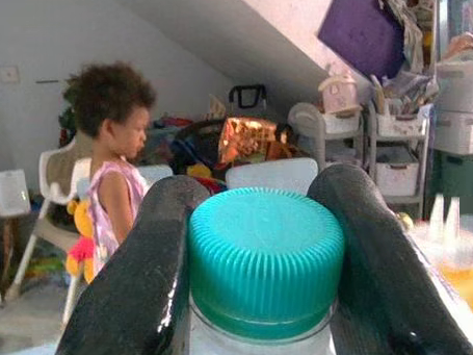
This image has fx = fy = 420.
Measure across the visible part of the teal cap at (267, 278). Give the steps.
Actual size ≈ 3.2 cm
Opposite edges: (267, 188), (267, 339)
Size in pixels = 339 - 188 = 151 px
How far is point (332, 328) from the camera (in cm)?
8.0
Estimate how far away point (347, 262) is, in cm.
7.5
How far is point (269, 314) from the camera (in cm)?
7.2
